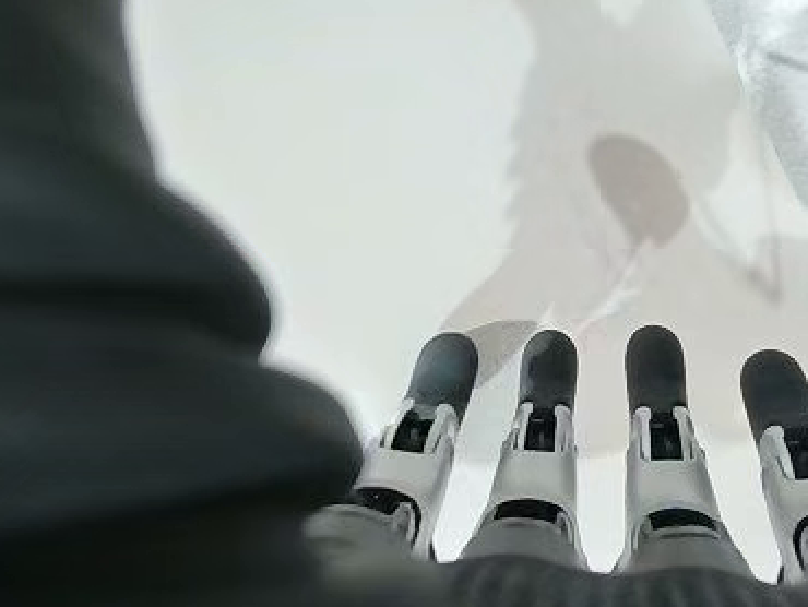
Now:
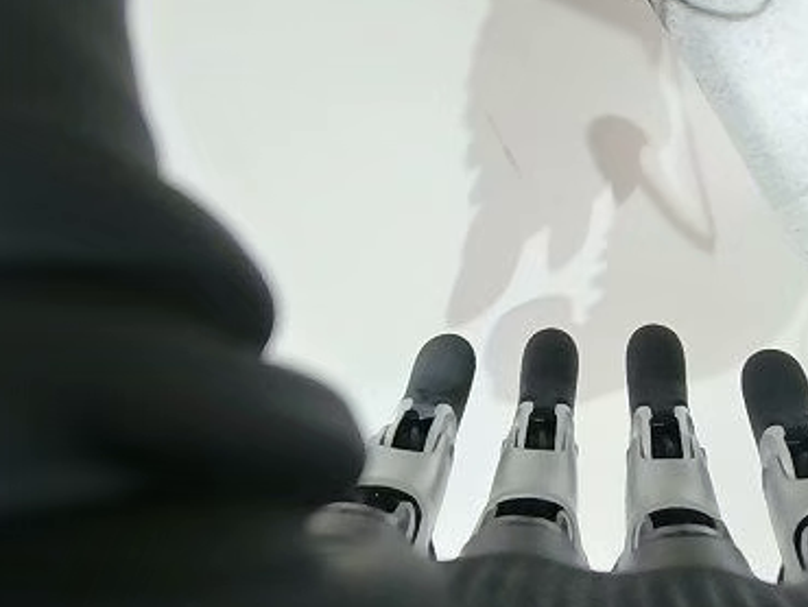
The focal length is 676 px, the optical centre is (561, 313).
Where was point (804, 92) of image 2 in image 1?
out of view
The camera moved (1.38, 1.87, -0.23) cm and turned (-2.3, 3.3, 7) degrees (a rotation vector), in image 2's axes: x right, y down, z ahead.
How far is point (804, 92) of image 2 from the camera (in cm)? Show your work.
In image 1: out of view, so can't triangulate
Depth: about 56.2 cm
